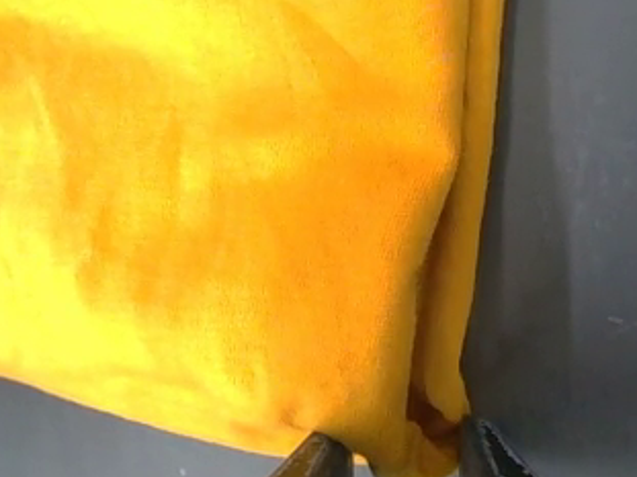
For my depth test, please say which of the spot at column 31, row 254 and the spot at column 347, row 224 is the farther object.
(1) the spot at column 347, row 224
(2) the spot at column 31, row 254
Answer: 2
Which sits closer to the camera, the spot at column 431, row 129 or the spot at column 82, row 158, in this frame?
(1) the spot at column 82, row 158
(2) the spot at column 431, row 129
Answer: 2
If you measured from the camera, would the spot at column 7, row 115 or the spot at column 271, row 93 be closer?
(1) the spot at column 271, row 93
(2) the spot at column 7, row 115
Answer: 1
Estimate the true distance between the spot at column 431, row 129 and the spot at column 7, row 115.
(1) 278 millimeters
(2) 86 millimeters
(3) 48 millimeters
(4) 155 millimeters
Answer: 2
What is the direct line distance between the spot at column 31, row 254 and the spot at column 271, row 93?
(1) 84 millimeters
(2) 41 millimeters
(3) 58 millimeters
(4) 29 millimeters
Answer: 3
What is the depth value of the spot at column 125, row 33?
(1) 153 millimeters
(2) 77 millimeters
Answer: 1
